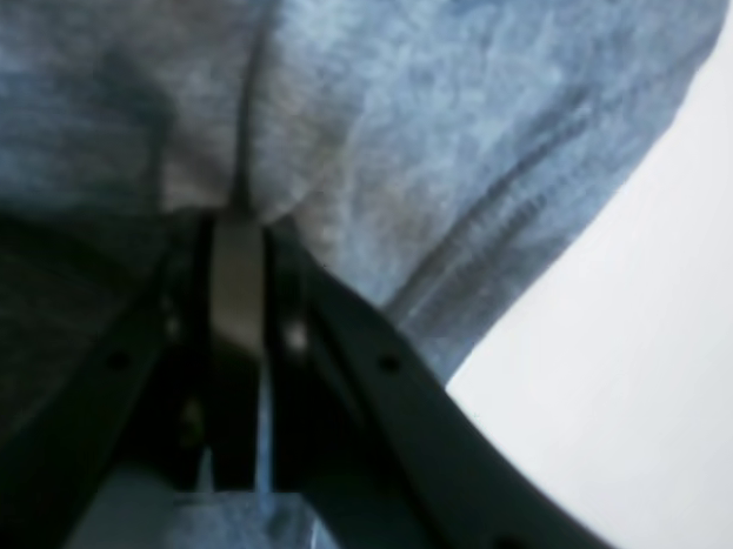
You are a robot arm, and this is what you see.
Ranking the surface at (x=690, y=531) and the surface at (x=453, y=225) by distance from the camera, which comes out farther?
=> the surface at (x=690, y=531)
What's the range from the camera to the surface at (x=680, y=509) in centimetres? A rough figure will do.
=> 23 cm
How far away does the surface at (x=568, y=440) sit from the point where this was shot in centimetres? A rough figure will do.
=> 19 cm
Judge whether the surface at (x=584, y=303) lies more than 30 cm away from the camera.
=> no
